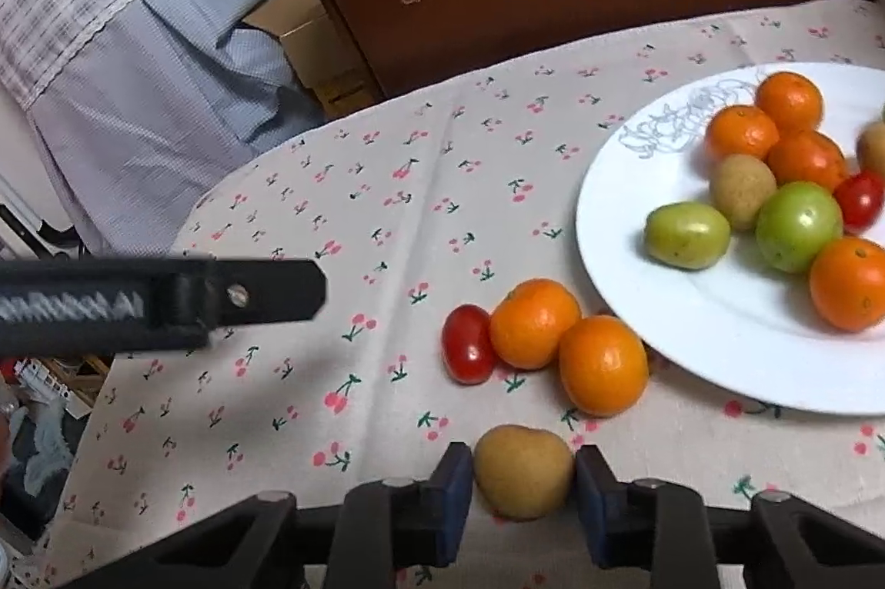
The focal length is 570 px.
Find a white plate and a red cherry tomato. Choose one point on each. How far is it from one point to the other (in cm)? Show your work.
White plate: pixel (773, 360), depth ≈ 16.2 cm
Red cherry tomato: pixel (467, 344), depth ≈ 20.5 cm
Offset across the image ≈ 9.6 cm
Depth offset = 20.5 − 16.2 = 4.3 cm
Total distance = √(offset across the image² + depth offset²) = √(9.6² + 4.3²) = 10.5 cm
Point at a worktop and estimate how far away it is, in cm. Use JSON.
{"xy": [390, 235], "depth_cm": 28.9}
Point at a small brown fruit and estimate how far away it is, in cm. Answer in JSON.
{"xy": [523, 470], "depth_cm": 14.0}
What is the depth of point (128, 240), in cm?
58.0
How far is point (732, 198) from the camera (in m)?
0.196
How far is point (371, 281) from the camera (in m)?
0.270
